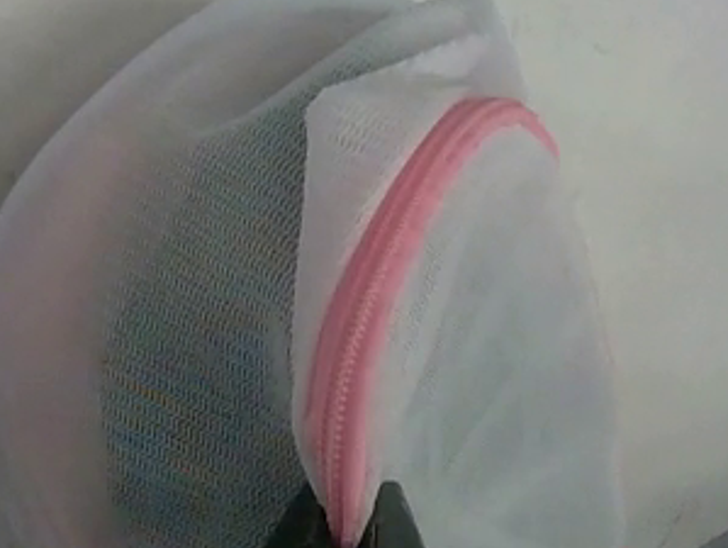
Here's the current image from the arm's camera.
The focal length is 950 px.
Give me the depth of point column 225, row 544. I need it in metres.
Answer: approximately 0.151 metres
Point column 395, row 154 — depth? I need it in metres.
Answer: approximately 0.145 metres
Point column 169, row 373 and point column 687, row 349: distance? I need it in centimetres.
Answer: approximately 42.1 centimetres
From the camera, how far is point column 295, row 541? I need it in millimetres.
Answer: approximately 115 millimetres
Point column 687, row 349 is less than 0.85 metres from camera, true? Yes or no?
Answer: yes
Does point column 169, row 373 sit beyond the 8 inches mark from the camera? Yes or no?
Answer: no
